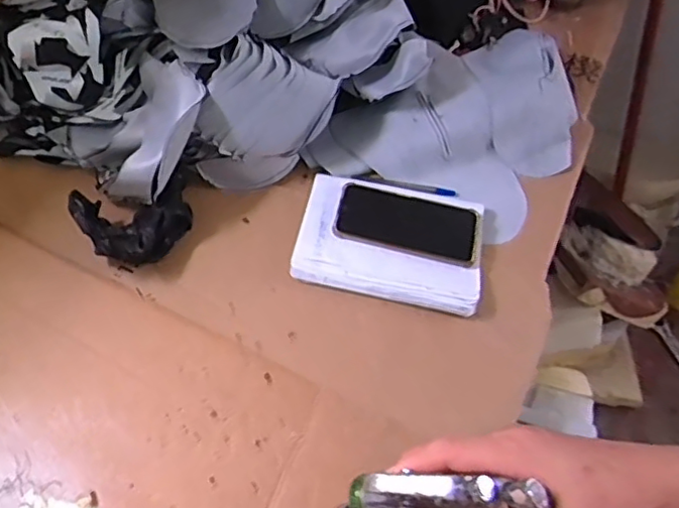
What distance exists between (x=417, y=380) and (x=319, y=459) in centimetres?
13.7

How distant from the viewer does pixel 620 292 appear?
1230 millimetres

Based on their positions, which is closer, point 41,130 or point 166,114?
point 166,114

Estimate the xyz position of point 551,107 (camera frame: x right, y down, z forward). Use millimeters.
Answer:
(271, -194, 839)

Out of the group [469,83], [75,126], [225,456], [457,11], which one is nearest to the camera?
[225,456]

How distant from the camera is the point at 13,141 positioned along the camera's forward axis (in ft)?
2.546

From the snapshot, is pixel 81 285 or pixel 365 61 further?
pixel 365 61

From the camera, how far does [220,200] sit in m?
0.772

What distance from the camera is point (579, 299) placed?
1199 millimetres

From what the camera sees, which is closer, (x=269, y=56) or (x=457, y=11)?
(x=269, y=56)

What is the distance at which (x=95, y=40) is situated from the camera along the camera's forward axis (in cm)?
74.9

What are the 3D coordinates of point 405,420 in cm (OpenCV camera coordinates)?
(6.3, 16.8, 67.0)

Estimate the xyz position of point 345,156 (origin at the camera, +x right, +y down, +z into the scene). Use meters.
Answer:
(0.005, -0.127, 0.802)

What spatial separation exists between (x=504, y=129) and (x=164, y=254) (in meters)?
0.463

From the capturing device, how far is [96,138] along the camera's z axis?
735 millimetres

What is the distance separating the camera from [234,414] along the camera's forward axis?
634 millimetres

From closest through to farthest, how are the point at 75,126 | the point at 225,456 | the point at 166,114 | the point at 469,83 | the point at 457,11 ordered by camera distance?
1. the point at 225,456
2. the point at 166,114
3. the point at 75,126
4. the point at 469,83
5. the point at 457,11

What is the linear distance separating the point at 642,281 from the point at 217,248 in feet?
2.956

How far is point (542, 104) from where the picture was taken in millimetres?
835

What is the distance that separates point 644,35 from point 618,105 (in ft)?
0.565

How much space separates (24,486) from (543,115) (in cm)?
73.7

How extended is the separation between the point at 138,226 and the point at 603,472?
507 mm

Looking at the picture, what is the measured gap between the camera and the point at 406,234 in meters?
0.745
